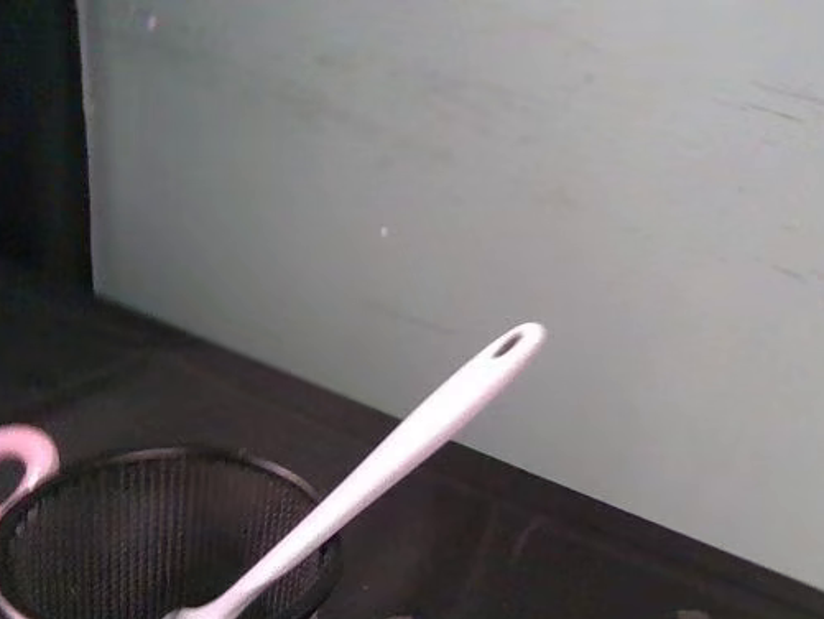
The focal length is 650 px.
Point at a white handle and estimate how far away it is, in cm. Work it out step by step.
Position in the image: (459, 399)
Opposite edges: (218, 618), (540, 325)
Span in the image = √((540 - 218)² + (618 - 325)²) = 435 px
True span ≈ 13.2 cm
Depth = focal length × true span / span in the image = 650 × 13.2 / 435 = 19.7 cm
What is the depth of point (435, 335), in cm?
77.9
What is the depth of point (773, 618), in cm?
37.9
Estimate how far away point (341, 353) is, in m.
0.826
